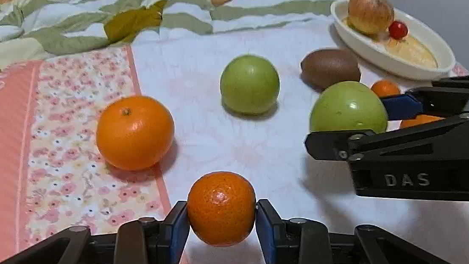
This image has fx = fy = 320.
Prompt: Loading items starting from the right side of the image, is the orange located at (135, 129) loaded after or before the green apple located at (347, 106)?
Response: after

Prompt: From the viewpoint of someone facing the lens, which side is the green apple on when compared to the orange located at (135, 129), left or right?
Response: left

